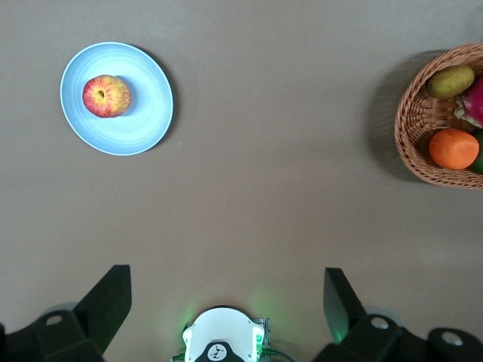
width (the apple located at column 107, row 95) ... 75 mm
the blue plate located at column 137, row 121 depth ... 603 mm
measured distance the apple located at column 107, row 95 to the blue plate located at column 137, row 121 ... 81 mm
